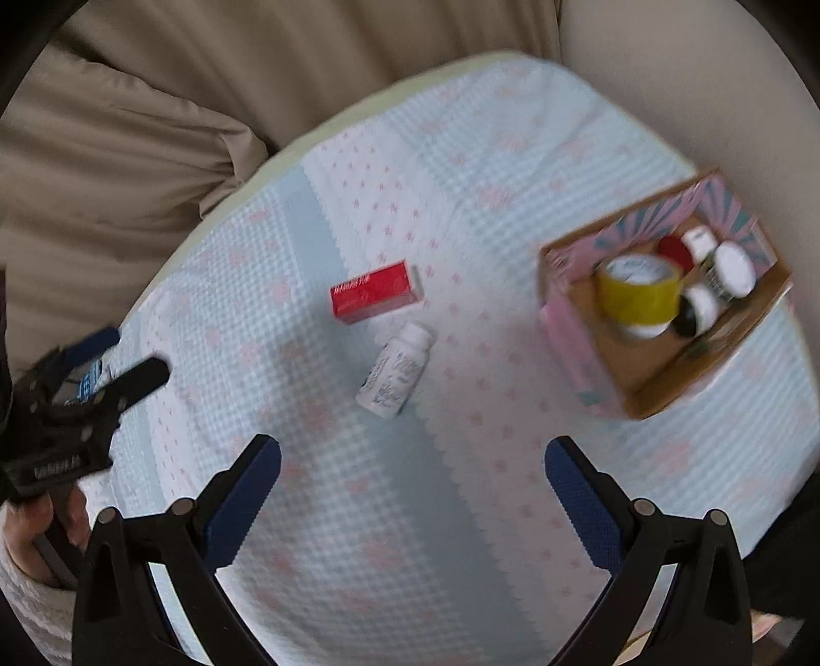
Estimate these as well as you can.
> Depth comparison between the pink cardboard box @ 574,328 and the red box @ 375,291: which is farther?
the red box
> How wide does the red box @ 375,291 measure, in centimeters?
5.3cm
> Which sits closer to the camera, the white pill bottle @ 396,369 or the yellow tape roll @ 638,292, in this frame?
the yellow tape roll
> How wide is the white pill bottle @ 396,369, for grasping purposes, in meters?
0.051m
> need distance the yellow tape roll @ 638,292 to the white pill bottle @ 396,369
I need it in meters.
0.258m
